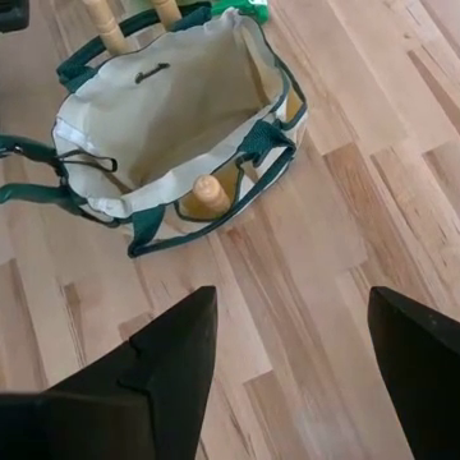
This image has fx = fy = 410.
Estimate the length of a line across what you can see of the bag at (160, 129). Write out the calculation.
Real span ≈ 20.2 cm
Opposite edges: (57, 205), (271, 49)
Span in pixels = sqrt((271 - 57)^2 + (205 - 49)^2) = 265 px
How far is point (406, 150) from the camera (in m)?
0.424
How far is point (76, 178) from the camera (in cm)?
30.8
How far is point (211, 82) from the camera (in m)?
0.386
